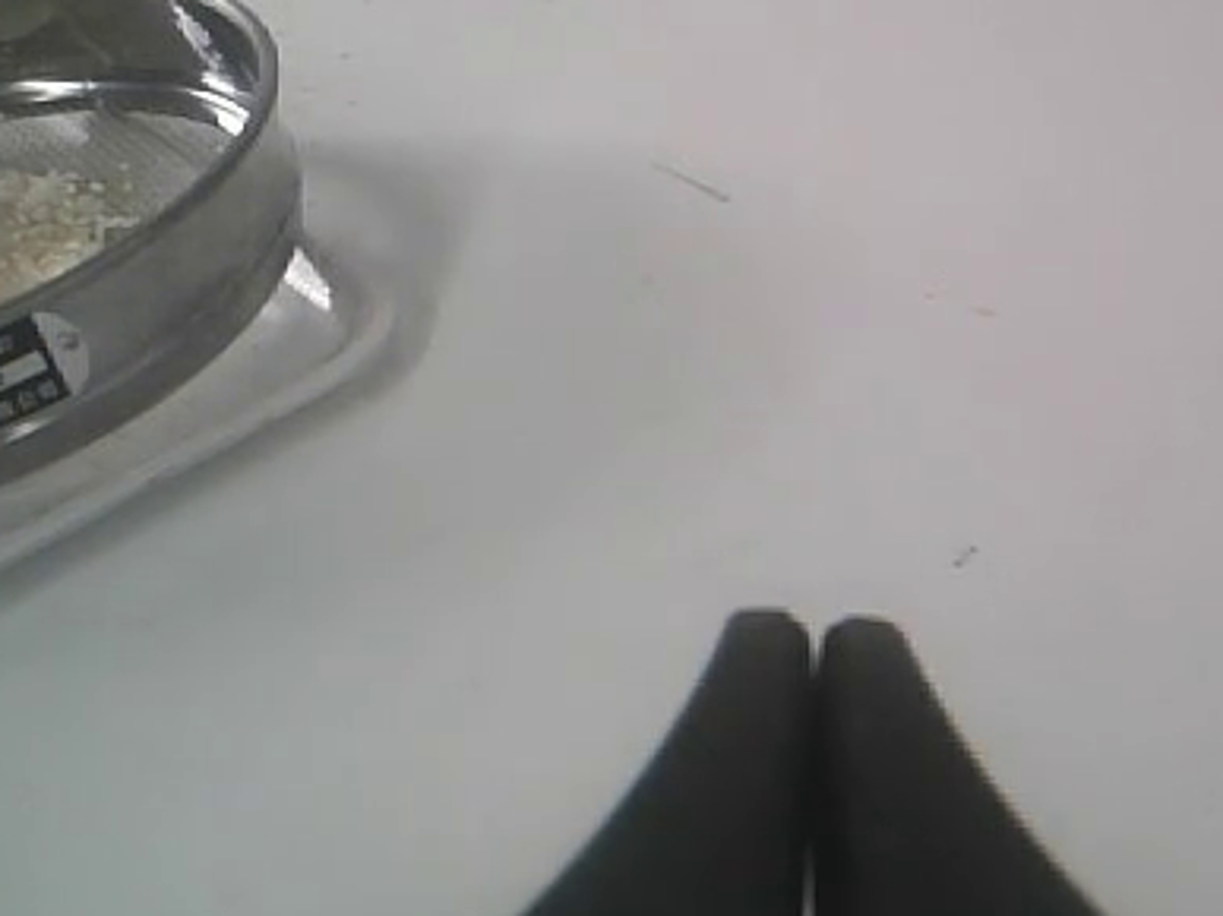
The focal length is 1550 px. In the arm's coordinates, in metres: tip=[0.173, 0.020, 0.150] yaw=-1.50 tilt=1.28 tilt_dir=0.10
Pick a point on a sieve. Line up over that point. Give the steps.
Sieve: at (26, 251)
Where the gripper would land: below the image
Error right in the image ≈ -0.244 m
Error up in the image ≈ 0.304 m
Image right, in the arm's axes = (cos(yaw), sin(yaw)) = (cos(-1.50), sin(-1.50)) = (0.071, -0.997)
Image up, in the arm's axes = (-sin(yaw), cos(yaw)) = (0.997, 0.071)
Move = error right × image right + error up × image up = -0.244 × (0.071, -0.997) + 0.304 × (0.997, 0.071) = (0.286, 0.265) m
Target = tip + move = (0.173, 0.020) + (0.286, 0.265) = (0.459, 0.285) m
Length of the move = √(0.286² + 0.265²) = 0.390 m
Already lined up (within 0.02 m)? 0.390 ≥ 0.02, so no
